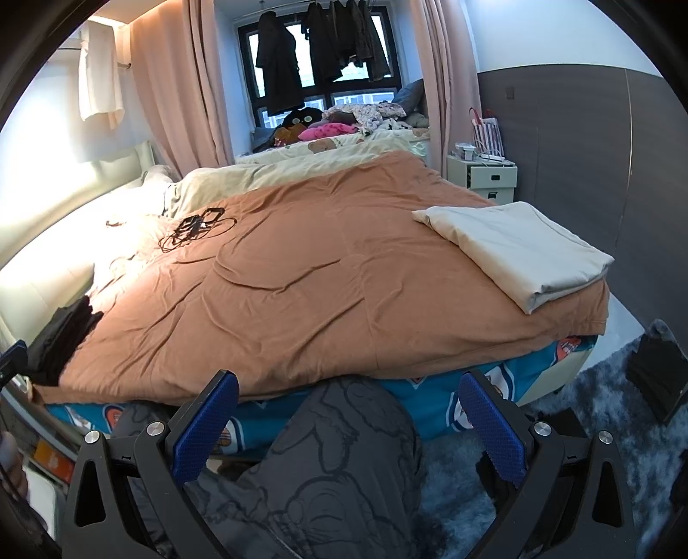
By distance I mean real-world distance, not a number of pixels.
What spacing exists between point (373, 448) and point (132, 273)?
110.6 centimetres

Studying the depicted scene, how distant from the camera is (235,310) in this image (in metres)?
0.50

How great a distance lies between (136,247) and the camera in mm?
918

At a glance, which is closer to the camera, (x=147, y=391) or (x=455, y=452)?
(x=147, y=391)

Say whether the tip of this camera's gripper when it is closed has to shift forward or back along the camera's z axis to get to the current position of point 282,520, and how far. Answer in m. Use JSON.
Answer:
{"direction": "forward", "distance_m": 0.055}

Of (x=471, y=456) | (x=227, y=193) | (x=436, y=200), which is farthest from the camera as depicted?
(x=227, y=193)

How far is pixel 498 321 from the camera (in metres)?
0.37

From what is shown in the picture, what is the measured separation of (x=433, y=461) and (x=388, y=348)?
0.44 meters

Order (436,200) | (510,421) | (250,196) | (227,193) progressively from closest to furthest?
1. (510,421)
2. (436,200)
3. (250,196)
4. (227,193)

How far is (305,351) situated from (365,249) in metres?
0.31

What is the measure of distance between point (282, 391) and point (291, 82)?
2.39m

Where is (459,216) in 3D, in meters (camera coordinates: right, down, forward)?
(0.266, -0.187, 0.568)

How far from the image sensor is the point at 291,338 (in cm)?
41.2

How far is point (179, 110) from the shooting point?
130.1 centimetres

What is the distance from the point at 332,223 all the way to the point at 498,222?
0.47 meters

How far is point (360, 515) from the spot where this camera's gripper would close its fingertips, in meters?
0.19

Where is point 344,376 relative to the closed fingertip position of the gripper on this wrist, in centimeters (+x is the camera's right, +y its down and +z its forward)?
(-0.4, 8.2, 25.5)

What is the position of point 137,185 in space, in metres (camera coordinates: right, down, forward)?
(-1.470, -0.774, 1.314)

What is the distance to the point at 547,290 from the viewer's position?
34.4 cm

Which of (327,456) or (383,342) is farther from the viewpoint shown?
(383,342)

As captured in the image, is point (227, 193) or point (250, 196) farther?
point (227, 193)

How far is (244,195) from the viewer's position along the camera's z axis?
1.11m

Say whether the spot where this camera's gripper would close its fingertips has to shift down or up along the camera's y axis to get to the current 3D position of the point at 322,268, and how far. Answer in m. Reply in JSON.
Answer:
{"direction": "up", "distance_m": 0.095}

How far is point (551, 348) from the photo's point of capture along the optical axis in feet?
1.35

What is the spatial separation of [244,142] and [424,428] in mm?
2406

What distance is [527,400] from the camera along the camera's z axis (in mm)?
450

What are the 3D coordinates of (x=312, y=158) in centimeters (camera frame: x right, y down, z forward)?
(-18.5, -75.8, 131.3)
